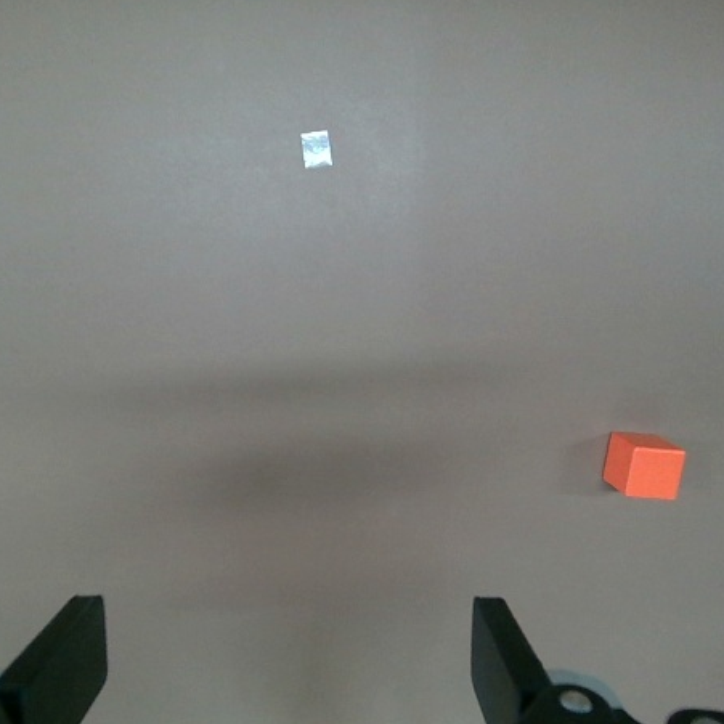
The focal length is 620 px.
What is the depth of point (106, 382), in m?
0.59
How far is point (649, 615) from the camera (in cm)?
66.0
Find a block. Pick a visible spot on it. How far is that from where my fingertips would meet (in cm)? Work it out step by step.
Where the fingertips would meet: pixel (291, 609), depth ≈ 16.4 cm
Block: pixel (641, 463), depth ≈ 57.1 cm
Forward = object depth - fingertip depth = 57.1 - 16.4 = 40.7 cm
Right of the fingertips ≈ 29.7 cm
Down from the fingertips ≈ 2.0 cm
Total distance = √(forward² + right² + down²) = √(40.7² + 29.7² + 2.0²) = 50.4 cm
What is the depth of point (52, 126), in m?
0.54
